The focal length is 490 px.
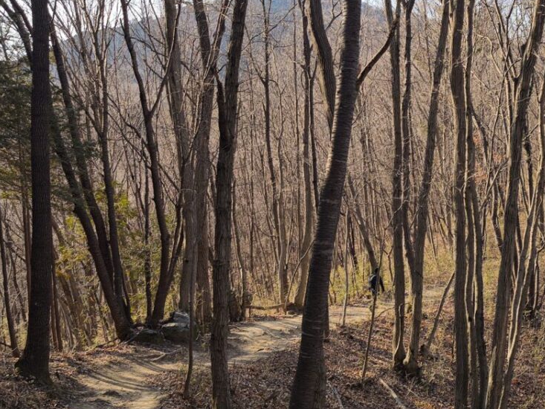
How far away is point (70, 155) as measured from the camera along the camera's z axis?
10749 mm

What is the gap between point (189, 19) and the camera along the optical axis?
55.7 feet

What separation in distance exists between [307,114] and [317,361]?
367 inches

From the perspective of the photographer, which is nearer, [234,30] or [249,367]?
[234,30]

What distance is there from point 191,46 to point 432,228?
1433cm

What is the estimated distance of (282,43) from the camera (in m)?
21.7

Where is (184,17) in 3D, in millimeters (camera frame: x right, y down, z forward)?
(-2885, -6177, 16212)

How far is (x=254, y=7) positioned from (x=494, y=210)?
1099cm

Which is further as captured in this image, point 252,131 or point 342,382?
point 252,131

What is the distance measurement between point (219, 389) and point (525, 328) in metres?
9.37

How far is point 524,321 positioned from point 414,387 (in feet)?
15.7

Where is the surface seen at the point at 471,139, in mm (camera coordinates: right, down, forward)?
(3379, -1107, 8106)

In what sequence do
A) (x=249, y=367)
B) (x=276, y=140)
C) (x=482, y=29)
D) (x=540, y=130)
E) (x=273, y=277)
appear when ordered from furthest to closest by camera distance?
1. (x=273, y=277)
2. (x=276, y=140)
3. (x=482, y=29)
4. (x=249, y=367)
5. (x=540, y=130)

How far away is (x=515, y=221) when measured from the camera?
24.2ft

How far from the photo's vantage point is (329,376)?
9.58 metres

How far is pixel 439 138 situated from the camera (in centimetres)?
1725

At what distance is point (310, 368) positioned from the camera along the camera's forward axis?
14.2 ft

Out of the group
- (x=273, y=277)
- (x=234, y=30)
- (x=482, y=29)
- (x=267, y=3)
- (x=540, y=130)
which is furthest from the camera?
(x=273, y=277)

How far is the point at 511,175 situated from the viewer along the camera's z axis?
723 centimetres

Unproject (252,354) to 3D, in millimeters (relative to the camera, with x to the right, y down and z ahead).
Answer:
(-423, 3202, 10417)

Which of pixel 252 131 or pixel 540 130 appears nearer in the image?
pixel 540 130

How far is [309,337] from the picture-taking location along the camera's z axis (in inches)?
171

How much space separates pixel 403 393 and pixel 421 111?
11.5 metres
